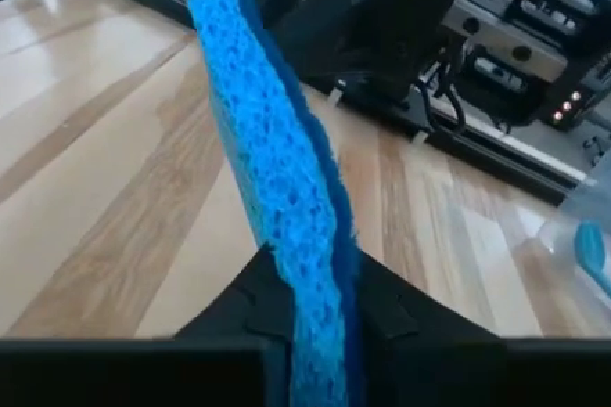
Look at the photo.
Input: The blue brush at column 590, row 256 right of the gripper? True or false?
Output: True.
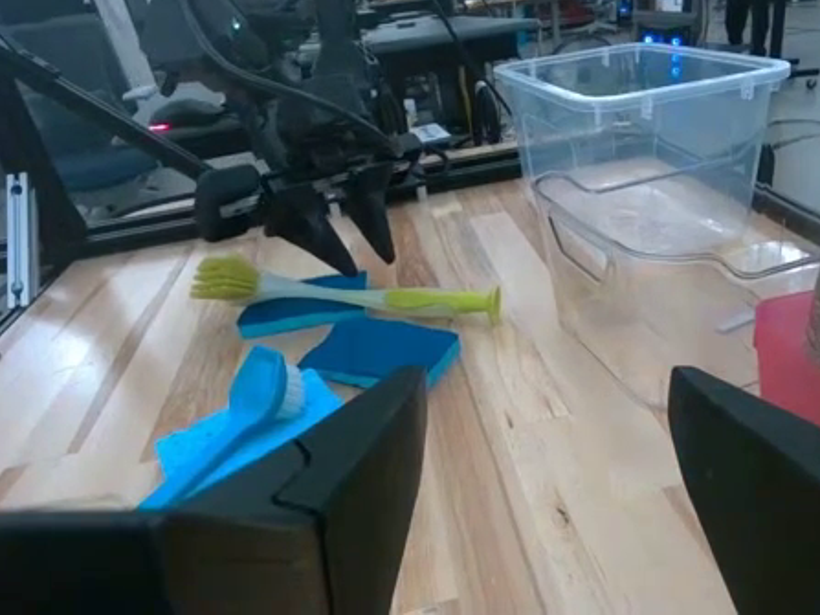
Input: The blue brush at column 265, row 386 right of the gripper? True or false?
Output: False.
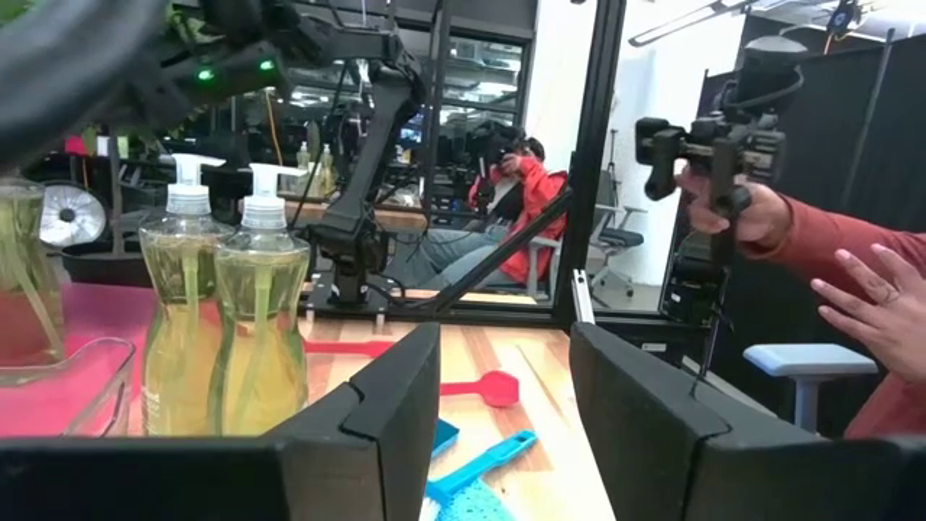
Input: The blue brush at column 442, row 489 right of the gripper? True or false?
Output: False.
